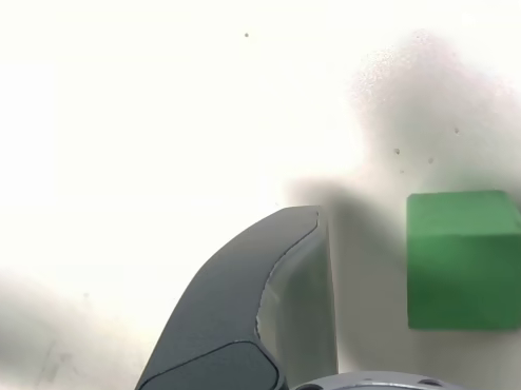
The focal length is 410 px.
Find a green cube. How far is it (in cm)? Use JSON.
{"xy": [468, 260], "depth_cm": 13.8}
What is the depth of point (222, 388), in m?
0.067
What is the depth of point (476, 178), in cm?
16.4
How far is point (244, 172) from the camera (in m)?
0.181
